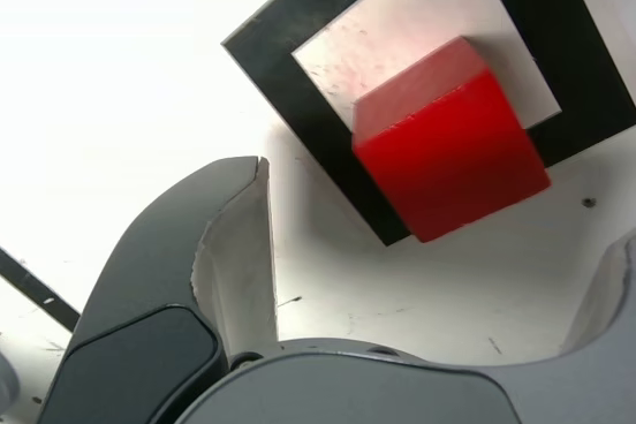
Input: Check this for me: is the red cube at (440, 138) wider than 7cm?
Output: No
Input: Does the red cube at (440, 138) have to shift right or left so it's in the horizontal middle of the photo?
Output: left
